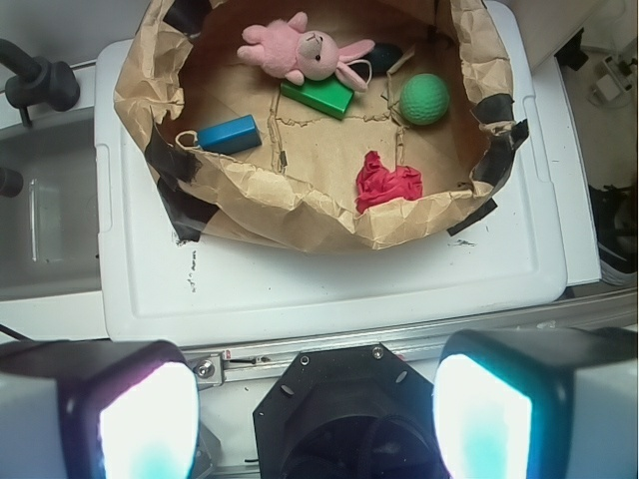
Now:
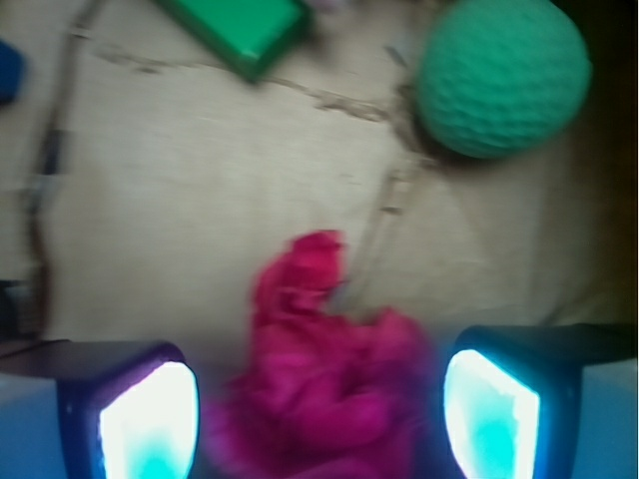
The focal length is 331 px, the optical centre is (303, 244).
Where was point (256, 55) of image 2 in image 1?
[343, 109]
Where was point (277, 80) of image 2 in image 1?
[348, 116]
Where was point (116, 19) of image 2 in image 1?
[287, 110]
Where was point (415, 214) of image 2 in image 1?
[409, 145]
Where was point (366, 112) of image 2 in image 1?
[382, 118]
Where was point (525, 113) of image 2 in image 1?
[427, 102]
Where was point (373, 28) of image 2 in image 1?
[375, 90]
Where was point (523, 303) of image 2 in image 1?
[458, 163]
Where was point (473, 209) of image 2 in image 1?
[428, 138]
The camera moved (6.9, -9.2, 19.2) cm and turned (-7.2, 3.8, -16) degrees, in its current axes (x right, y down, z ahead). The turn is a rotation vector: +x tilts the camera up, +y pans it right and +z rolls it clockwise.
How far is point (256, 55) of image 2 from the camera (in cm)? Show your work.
In image 1: (343, 109)
Lens distortion: small
Without the rotation = (343, 109) rotated by (7.2, -3.8, 16) degrees = (366, 74)
Parallax in x = 366 − 256 = 110 px
Pixels from centre = 366 − 303 = 63 px
Depth = (focal length × move right − pixels from centre × move ahead) ÷ parallax = (331 × 6.9 − 63 × 19.2) ÷ 110 = (2283.9 − 1209.6) ÷ 110 = 1074.3 ÷ 110 = 9.8 cm
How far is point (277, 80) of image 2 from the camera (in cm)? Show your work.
In image 1: (348, 116)
Lens distortion: small
Without the rotation = (348, 116) rotated by (7.2, -3.8, 16) degrees = (369, 83)
Parallax in x = 369 − 277 = 92 px
Pixels from centre = 369 − 303 = 66 px
Depth = (focal length × move right − pixels from centre × move ahead) ÷ parallax = (331 × 6.9 − 66 × 19.2) ÷ 92 = (2283.9 − 1267.2) ÷ 92 = 1016.7 ÷ 92 = 11.1 cm
